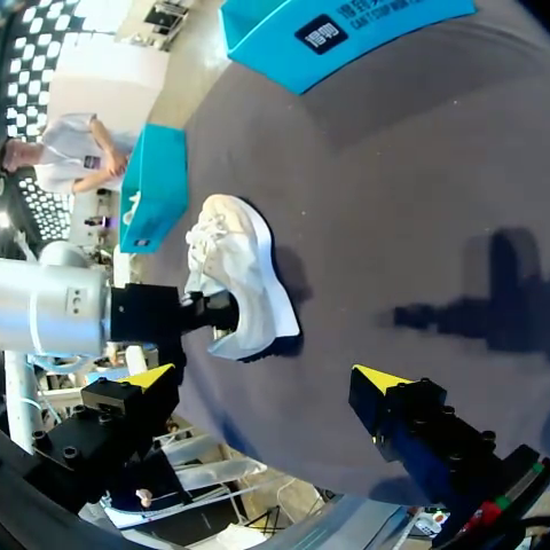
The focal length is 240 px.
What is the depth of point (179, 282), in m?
0.66
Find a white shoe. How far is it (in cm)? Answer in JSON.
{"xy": [229, 252], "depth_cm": 32.5}
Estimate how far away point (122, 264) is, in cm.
185.4
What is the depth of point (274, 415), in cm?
38.5
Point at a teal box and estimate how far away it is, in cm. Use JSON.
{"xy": [155, 174], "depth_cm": 54.3}
